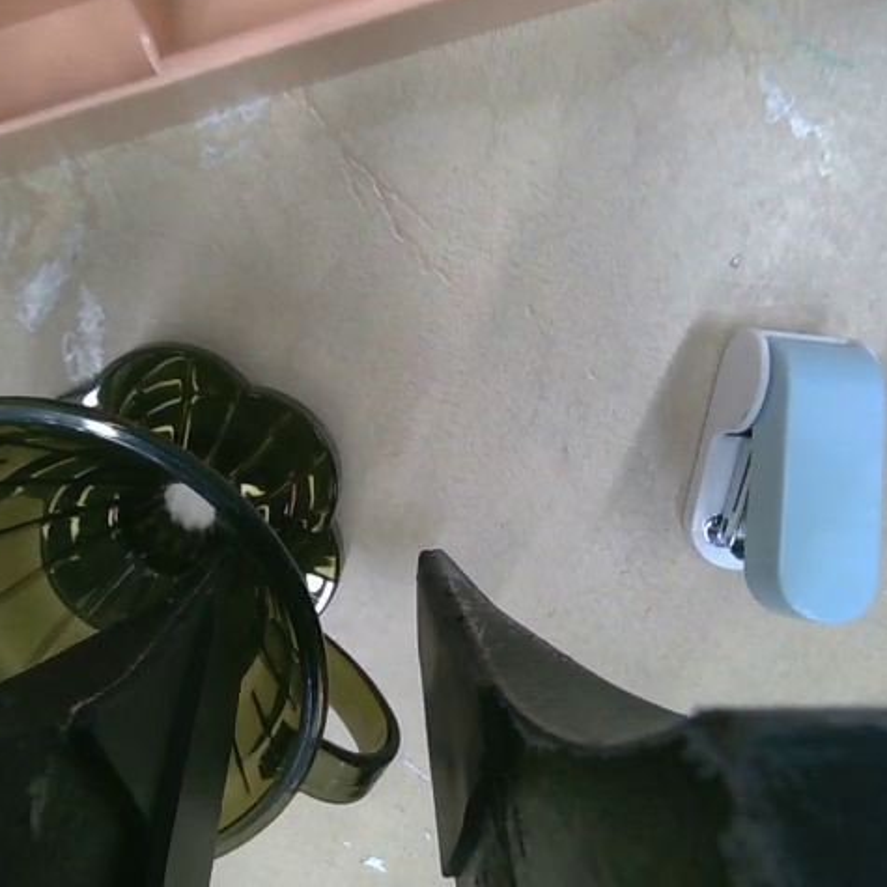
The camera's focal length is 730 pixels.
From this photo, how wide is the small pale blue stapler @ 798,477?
4.7 cm
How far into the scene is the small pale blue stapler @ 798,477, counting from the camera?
15.5 cm
